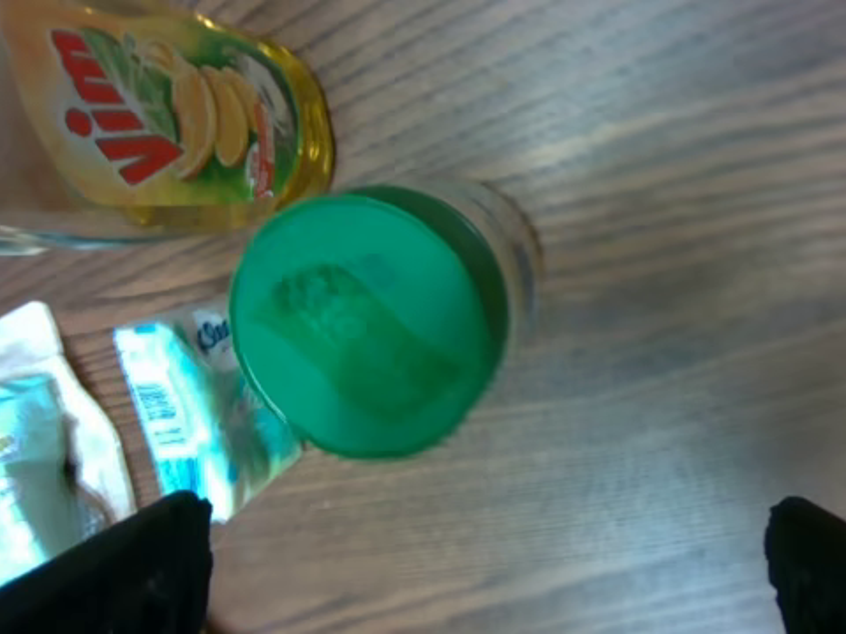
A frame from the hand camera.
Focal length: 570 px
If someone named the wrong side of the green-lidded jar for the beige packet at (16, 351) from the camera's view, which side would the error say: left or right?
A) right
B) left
A) right
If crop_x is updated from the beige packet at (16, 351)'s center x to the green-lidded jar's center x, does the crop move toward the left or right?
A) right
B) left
A) right
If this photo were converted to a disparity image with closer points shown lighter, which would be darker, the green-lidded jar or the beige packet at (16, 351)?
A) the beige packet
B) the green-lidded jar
A) the beige packet
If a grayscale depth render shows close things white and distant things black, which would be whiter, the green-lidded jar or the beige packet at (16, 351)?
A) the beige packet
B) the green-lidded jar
B) the green-lidded jar
